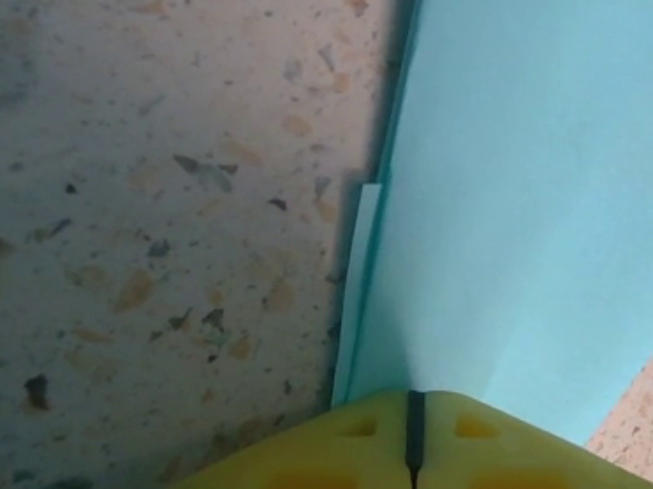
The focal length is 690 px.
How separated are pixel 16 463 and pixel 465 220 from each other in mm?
57

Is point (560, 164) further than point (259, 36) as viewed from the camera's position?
Yes

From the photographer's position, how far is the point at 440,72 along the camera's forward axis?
0.08 meters

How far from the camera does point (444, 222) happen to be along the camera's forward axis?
89 mm

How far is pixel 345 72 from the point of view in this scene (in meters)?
0.08

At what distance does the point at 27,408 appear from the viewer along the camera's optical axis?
0.07 metres

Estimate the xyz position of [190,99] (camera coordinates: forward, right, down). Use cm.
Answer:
(6.8, -1.3, -1.4)

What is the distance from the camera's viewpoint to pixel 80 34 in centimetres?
6.1

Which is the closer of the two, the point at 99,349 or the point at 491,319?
the point at 99,349

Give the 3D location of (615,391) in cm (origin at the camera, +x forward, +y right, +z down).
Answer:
(12.6, 5.4, 2.8)

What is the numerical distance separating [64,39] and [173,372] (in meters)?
0.04

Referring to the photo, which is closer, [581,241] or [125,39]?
[125,39]

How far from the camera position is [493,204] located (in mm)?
93

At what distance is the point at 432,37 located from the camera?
79 mm

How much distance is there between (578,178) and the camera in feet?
0.33

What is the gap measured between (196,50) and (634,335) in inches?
3.81

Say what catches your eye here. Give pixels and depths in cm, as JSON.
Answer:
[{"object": "paper sheet", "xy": [601, 72], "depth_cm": 9.7}, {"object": "speckled table", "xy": [74, 108], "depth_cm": 6.3}]

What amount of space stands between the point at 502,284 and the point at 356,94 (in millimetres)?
38
